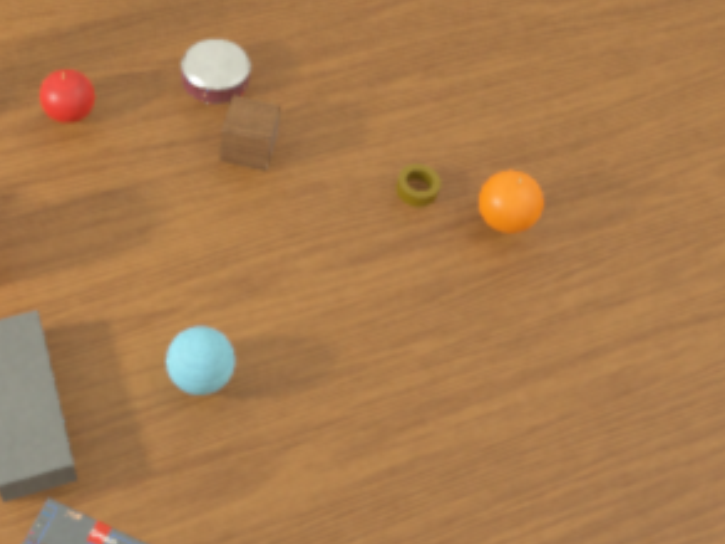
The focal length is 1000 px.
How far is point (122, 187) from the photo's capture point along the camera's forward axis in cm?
112.3

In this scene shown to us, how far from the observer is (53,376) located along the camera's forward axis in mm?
960

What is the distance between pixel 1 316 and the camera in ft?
3.324

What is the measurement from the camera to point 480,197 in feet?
3.736

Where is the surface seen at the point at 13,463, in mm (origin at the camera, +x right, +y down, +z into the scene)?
(-317, 173, 893)

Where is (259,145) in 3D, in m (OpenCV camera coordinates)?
(-0.119, -0.145, 1.125)

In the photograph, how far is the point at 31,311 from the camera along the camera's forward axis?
102.1cm

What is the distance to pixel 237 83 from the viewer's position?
1191 mm

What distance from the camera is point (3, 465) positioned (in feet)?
2.921

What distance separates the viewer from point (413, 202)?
115.8 centimetres

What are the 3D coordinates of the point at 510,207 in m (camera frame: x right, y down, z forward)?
(0.159, -0.072, 1.112)

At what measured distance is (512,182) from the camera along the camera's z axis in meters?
1.119
